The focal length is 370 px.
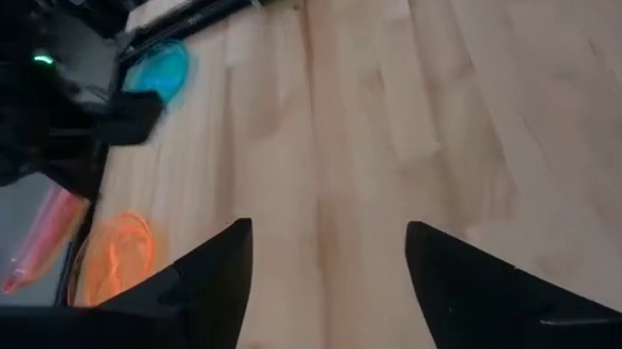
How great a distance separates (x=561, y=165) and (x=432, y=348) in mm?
180

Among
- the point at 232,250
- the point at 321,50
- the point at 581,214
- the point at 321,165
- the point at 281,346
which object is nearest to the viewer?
the point at 232,250

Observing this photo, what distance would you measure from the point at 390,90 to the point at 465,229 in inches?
7.33

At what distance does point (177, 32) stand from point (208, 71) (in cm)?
15.6

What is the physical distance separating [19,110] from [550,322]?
0.304 m

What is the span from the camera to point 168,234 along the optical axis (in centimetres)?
49.8

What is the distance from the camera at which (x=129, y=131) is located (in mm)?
268

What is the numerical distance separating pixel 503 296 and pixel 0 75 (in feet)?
0.995

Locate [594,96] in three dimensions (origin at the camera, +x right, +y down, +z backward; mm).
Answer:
(244, -68, -319)

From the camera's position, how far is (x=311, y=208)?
0.388 metres

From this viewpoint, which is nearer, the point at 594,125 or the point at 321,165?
the point at 594,125

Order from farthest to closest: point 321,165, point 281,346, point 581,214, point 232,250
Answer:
1. point 321,165
2. point 281,346
3. point 581,214
4. point 232,250

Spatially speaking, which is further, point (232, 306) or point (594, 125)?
point (594, 125)

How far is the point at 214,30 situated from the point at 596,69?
56.1 cm

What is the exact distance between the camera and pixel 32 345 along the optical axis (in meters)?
0.034

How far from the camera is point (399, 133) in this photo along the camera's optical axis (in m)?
0.377

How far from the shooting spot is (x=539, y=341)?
57mm

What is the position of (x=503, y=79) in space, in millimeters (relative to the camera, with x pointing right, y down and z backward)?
(189, -94, -365)

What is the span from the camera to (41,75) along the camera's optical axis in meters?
0.261

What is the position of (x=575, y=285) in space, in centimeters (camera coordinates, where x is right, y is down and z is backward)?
(19.0, 8.0, -26.5)

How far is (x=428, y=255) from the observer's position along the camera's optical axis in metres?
0.091

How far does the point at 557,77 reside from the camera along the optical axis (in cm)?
34.3
